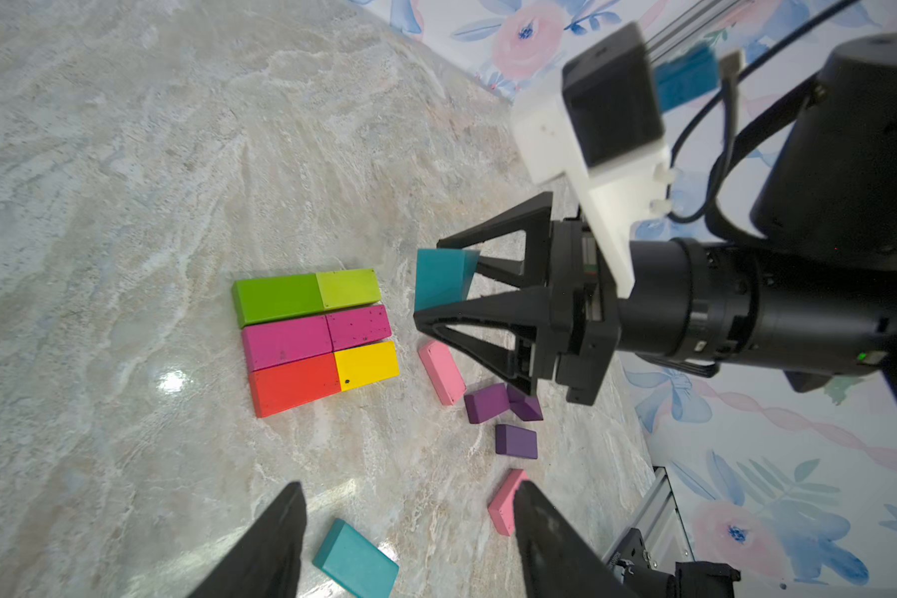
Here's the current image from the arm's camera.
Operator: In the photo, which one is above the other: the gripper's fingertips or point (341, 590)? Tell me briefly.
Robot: The gripper's fingertips appear above point (341, 590) in the photo.
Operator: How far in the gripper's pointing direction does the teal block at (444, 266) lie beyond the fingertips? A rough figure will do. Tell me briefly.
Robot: Approx. 13 cm.
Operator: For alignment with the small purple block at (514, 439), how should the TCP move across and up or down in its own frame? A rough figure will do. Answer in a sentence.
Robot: You'd move 11 cm right and 21 cm down.
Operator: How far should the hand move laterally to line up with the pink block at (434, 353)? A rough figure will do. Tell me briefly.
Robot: Just about 2 cm right.
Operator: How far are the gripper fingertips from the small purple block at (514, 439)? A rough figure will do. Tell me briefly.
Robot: approx 32 cm
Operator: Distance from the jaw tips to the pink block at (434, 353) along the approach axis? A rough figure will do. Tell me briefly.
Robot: Close to 21 cm.
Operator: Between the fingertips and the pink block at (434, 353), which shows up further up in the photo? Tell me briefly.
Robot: The pink block at (434, 353) is further up in the photo.
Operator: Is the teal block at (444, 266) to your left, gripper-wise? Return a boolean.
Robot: false
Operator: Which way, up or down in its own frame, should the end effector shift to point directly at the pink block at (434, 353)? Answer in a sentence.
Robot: It's down in the gripper's frame.
